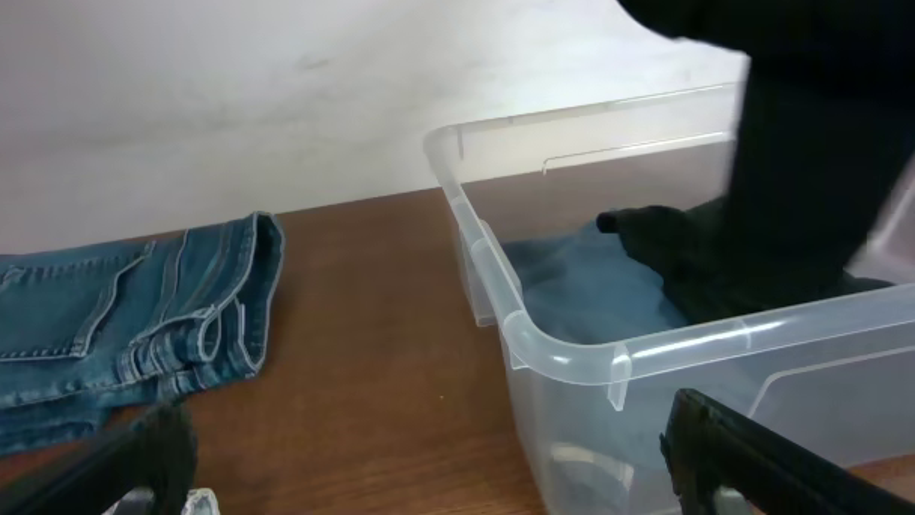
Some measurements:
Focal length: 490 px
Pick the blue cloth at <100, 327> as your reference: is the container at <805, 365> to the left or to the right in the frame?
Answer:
Right.
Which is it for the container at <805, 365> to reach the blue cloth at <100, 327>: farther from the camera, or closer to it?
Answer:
Farther.
